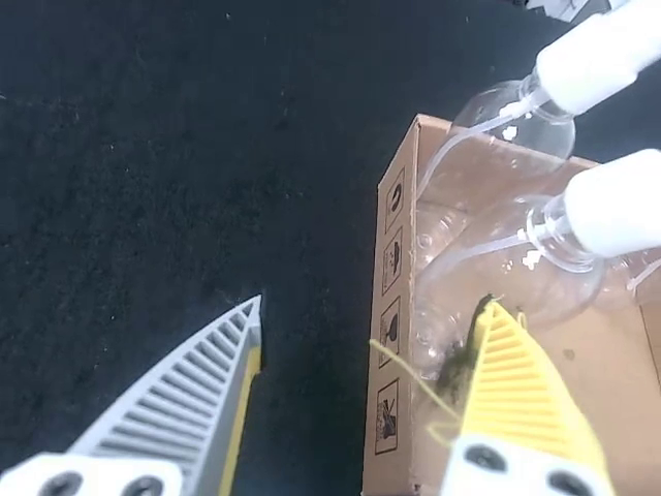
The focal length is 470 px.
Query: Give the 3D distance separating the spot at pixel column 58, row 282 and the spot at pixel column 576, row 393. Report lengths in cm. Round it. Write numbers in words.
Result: Twenty-two centimetres
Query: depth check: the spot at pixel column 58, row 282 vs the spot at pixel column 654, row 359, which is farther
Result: The spot at pixel column 654, row 359
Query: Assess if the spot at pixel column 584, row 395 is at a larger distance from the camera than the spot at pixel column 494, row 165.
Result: Yes
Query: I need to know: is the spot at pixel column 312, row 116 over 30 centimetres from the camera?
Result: No
